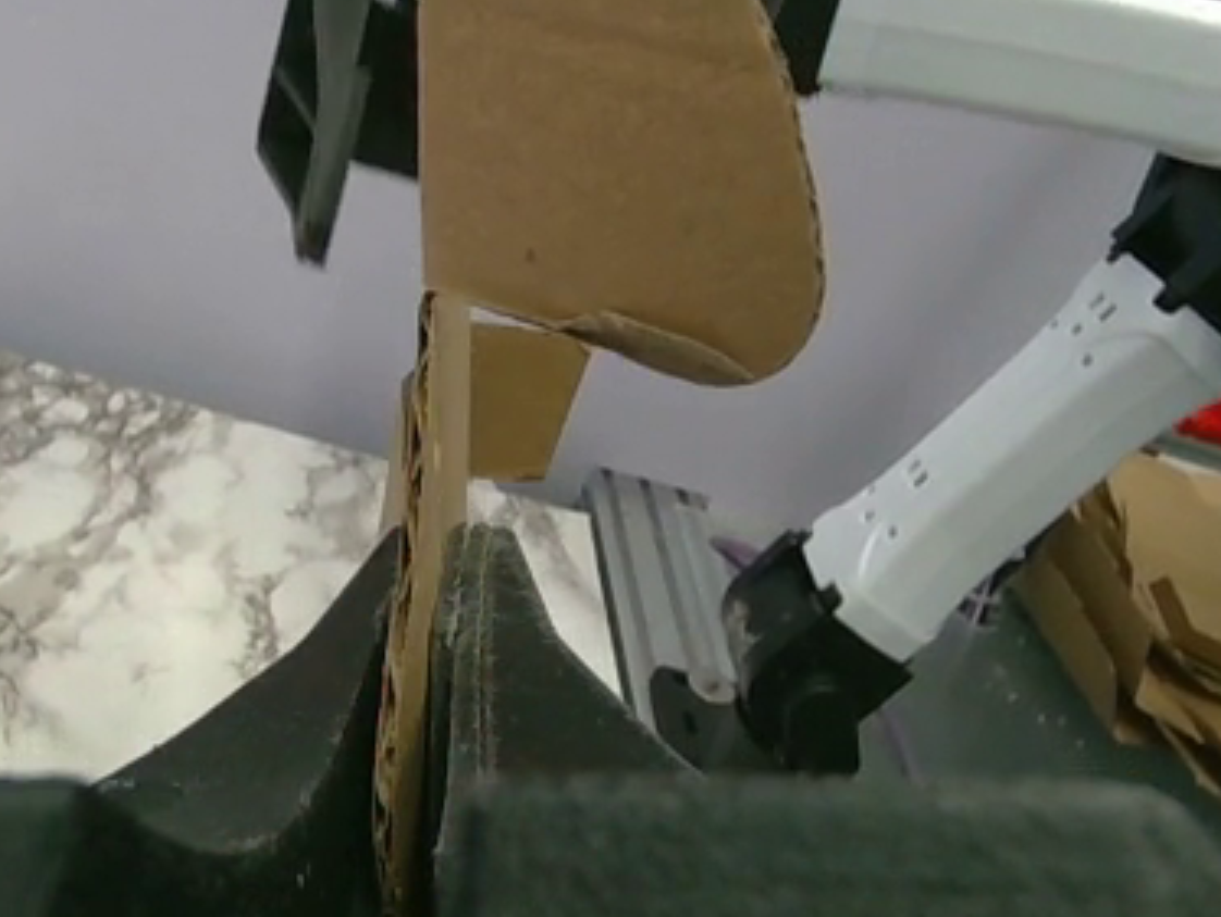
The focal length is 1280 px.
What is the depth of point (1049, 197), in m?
0.815
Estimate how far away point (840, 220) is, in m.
0.819
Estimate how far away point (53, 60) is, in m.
0.748
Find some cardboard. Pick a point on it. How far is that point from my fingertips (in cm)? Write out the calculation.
Where the fingertips would meet: pixel (443, 555), depth ≈ 14.9 cm
Cardboard: pixel (612, 148), depth ≈ 11.0 cm
Ahead = object depth − fingertip depth = 11.0 − 14.9 = -3.9 cm
Right of the fingertips ≈ 1.6 cm
Down from the fingertips ≈ -4.0 cm
Straight-line distance = √(ahead² + right² + down²) = √((-3.9)² + 1.6² + (-4.0)²) = 5.8 cm
